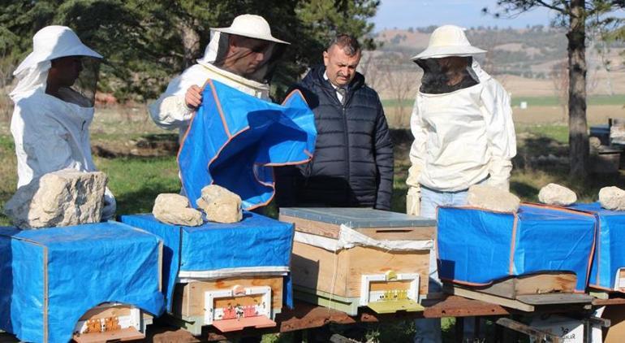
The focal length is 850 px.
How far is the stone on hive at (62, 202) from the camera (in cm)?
324.0
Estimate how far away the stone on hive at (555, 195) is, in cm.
466.0
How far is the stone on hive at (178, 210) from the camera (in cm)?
324.2
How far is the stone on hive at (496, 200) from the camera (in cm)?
407.0
